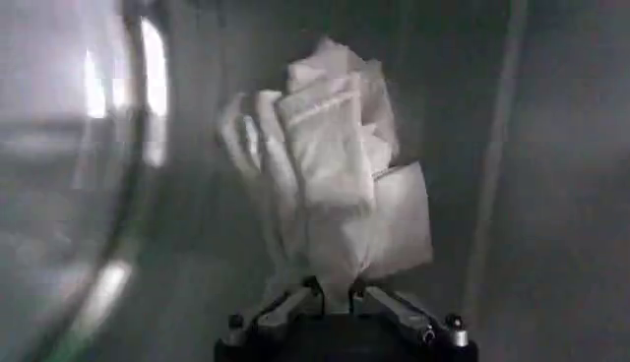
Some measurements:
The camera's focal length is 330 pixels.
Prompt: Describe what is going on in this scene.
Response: A dark two-fingered gripper at the bottom of the view is at the lower end of a crumpled bundle of pale, cloth-like material. Behind it is a dark grey surface with a faint lighter line running down the right side. A shiny, curved object fills the left side, and the whole picture is somewhat blurry.

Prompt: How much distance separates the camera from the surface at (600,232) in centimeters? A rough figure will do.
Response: 27cm.

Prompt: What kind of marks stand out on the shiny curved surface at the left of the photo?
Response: Bright white streaks of glare

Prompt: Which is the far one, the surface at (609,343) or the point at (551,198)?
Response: The point at (551,198).

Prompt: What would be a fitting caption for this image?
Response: A robotic gripper at a rumpled, pale bundle of soft material above a dark grey surface.

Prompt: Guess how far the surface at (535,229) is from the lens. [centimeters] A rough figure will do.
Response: 28cm.

